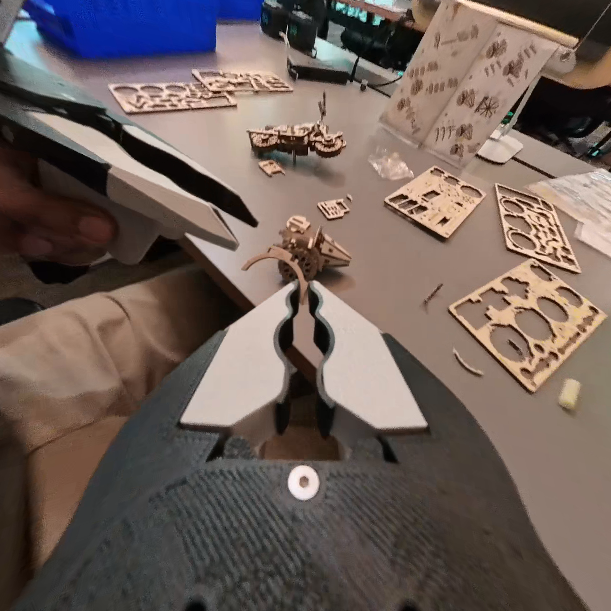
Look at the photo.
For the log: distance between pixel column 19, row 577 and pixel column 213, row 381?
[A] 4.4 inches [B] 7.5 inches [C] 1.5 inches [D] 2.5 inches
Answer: [B] 7.5 inches
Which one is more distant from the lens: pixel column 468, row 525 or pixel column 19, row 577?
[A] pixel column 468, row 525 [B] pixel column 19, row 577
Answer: [B] pixel column 19, row 577
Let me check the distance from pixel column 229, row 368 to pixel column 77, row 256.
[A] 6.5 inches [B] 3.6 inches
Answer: [A] 6.5 inches
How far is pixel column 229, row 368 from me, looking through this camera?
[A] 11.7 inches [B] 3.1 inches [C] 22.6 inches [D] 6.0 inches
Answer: [B] 3.1 inches
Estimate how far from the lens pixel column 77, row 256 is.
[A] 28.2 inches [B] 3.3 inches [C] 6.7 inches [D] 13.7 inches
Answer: [C] 6.7 inches
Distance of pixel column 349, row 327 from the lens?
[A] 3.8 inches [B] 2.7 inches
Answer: [A] 3.8 inches
